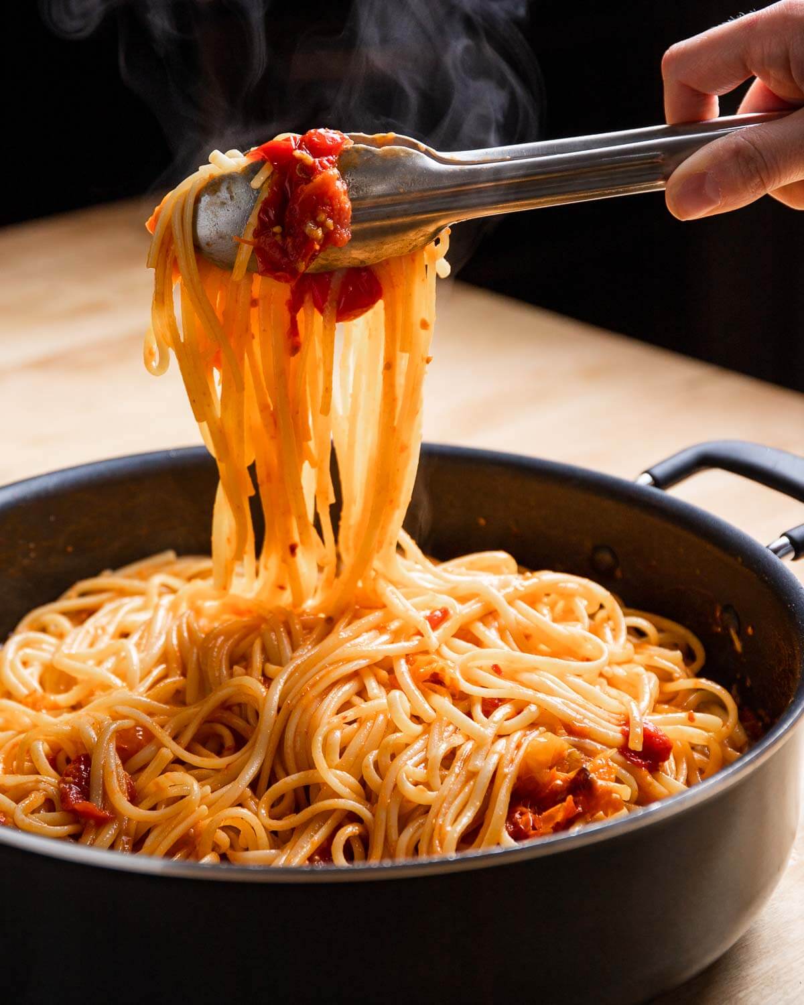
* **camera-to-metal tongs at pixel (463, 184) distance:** 576 millimetres
